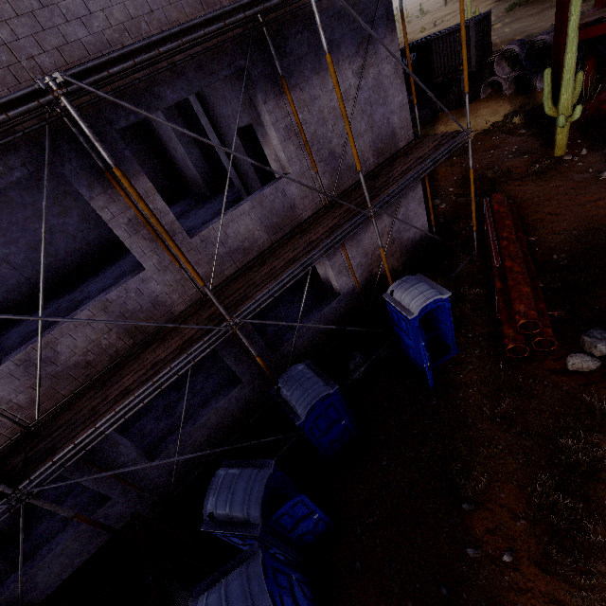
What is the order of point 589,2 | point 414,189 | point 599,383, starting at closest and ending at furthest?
point 599,383
point 414,189
point 589,2

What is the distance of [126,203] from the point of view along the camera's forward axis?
563 cm

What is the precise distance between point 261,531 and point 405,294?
555 cm

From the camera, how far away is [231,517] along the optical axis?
509cm

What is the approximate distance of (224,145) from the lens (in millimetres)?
9922

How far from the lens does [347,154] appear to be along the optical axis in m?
8.16

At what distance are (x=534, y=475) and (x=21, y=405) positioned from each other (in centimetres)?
977

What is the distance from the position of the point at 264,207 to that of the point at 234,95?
3.22 meters

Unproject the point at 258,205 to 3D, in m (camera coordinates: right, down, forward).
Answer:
(-1.04, -2.29, 7.16)

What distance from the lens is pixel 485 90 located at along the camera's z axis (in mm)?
21750

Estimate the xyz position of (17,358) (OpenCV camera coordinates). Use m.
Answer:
(-5.09, 0.99, 5.40)

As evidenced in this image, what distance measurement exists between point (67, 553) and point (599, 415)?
1197cm

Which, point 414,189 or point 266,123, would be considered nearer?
point 266,123

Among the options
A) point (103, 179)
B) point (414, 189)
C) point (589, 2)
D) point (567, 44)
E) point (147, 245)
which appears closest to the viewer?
point (103, 179)

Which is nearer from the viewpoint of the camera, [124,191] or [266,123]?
[124,191]

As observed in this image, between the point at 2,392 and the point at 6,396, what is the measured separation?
0.10 meters

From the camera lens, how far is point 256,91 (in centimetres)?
640

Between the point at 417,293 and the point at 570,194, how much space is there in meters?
9.25

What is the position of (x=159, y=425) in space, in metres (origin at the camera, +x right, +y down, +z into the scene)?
(-4.71, 4.03, 9.95)

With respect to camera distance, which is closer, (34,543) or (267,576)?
(267,576)

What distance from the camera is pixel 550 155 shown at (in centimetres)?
1366

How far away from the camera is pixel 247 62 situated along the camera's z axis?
19.4ft

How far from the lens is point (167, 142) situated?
14.4 m
